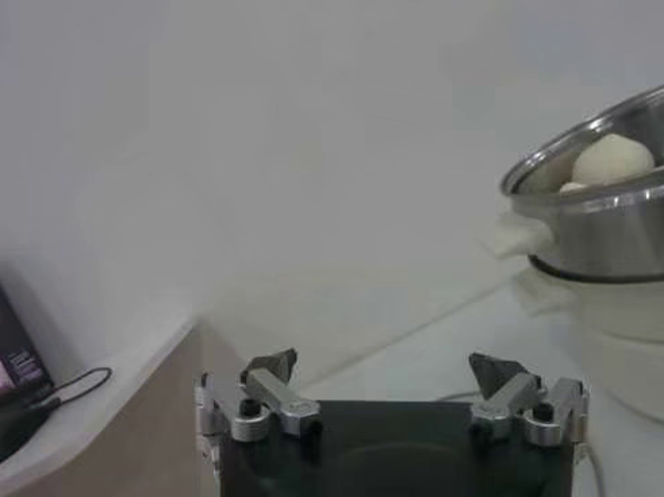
Input: If you stretched a string from the spot at pixel (x=428, y=49) straight to the spot at pixel (x=261, y=149), how long would it be (cm)? A rough figure will do. Leave out the unit.
Output: 29
Input: Does the spot at pixel (x=261, y=149) lie beyond 100 centimeters of the camera? True or false?
Output: false
Input: The spot at pixel (x=428, y=49) nearer to the lens than the spot at pixel (x=653, y=404)? True or false?
Output: false
Input: What distance is the spot at pixel (x=168, y=39) from the camera at (cm)? A rough figure will do. Leave out the unit.
Output: 67
Input: what depth is the spot at pixel (x=387, y=378) at
[cm] A rough figure will do. Leave out the unit.
Output: 65
Input: Depth to the spot at pixel (x=54, y=46), please. [cm] A rough figure will do. Leave out the unit.
Output: 69
Input: What's the depth to the spot at pixel (x=376, y=158) (cm)? A rough figure will do. Leave out the unit.
Output: 68
